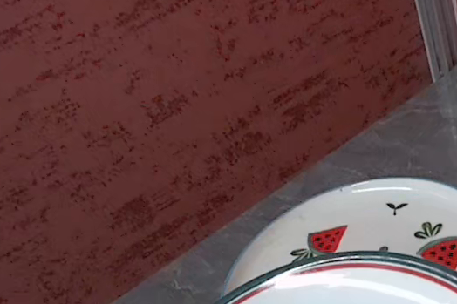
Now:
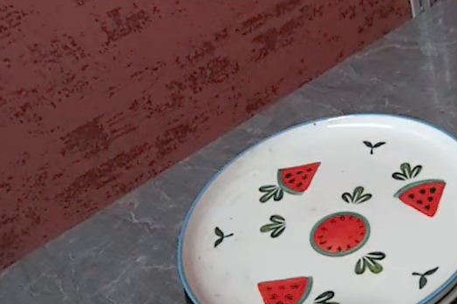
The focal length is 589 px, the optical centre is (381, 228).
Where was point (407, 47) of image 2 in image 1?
[428, 111]
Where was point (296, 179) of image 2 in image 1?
[324, 242]
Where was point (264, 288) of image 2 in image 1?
out of view
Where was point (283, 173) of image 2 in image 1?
[312, 237]
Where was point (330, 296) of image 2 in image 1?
out of view
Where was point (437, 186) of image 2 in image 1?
out of view
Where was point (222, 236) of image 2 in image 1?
hidden
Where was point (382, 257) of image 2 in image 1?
out of view
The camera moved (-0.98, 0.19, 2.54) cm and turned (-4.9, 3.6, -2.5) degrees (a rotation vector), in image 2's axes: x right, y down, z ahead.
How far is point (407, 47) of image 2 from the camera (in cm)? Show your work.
Same point in image 1: (428, 111)
Lens distortion: small, but non-square pixels can throw off triangulation
Depth by eye ≈ 61.6 cm
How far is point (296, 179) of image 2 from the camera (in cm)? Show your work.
Same point in image 1: (324, 242)
Lens distortion: small
With the camera's turn undone = (324, 242) rotated by (4.9, -3.6, 2.5) degrees = (287, 188)
Shift in x = 287 − 296 = -9 px, too small to triangulate
Depth by eye ≈ 43.8 cm
